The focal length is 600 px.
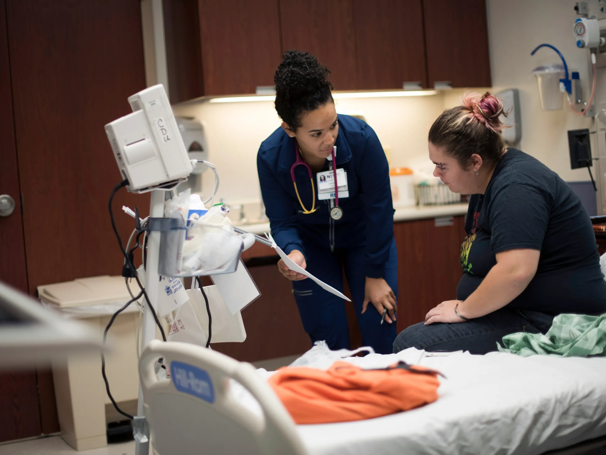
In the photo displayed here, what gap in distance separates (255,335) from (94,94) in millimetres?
1512

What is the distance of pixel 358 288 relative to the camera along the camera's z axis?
7.19ft

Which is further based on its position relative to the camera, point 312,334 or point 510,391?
point 312,334

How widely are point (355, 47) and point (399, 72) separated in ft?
1.09

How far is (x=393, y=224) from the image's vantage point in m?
2.40

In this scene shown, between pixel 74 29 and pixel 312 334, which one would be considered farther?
pixel 74 29

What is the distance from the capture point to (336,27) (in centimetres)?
341

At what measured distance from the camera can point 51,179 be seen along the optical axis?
2937mm

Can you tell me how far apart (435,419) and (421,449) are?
0.21ft

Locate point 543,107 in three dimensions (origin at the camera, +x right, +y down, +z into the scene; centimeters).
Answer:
(132, -66, 335)

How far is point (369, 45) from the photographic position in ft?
11.5

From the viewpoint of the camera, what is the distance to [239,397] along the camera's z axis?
1223 millimetres

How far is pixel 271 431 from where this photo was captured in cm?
91

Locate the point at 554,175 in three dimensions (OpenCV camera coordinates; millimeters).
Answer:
(685, -142, 1669)

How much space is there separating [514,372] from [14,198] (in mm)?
2427

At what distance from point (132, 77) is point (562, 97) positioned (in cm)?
233

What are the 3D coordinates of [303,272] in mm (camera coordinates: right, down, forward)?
(1, 113, 1516)

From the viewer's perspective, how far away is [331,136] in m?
1.93

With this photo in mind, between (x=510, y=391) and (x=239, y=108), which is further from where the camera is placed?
(x=239, y=108)

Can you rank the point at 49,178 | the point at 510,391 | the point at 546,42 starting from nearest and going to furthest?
the point at 510,391 < the point at 49,178 < the point at 546,42

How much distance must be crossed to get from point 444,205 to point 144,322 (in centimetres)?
263

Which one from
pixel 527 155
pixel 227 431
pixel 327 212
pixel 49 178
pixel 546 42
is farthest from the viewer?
pixel 546 42

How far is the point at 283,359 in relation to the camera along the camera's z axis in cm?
340
